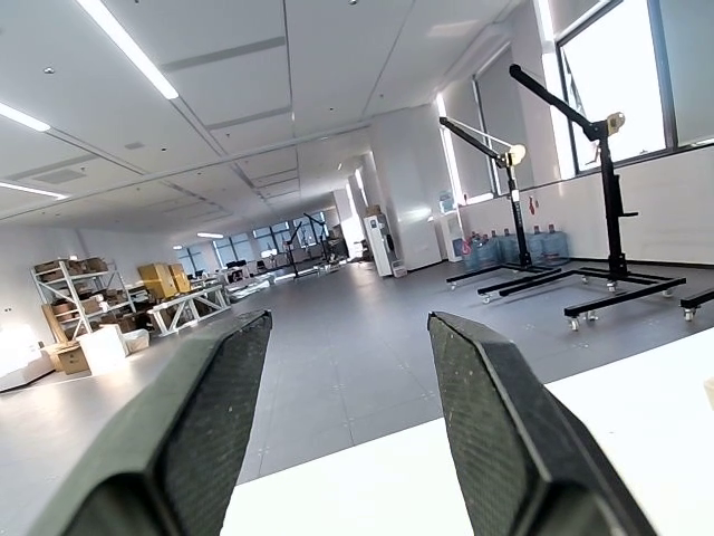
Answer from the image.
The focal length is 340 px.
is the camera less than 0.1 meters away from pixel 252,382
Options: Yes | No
Yes

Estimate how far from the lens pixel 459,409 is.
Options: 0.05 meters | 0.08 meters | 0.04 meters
0.08 meters

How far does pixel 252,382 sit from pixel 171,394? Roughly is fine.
0.03 meters.

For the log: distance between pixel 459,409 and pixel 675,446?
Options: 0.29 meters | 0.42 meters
0.42 meters

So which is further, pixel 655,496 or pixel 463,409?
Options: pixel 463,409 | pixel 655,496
pixel 655,496

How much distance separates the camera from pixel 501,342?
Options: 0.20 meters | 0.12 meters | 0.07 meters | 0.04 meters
0.07 meters

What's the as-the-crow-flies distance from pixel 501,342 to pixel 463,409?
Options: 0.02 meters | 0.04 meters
0.02 meters

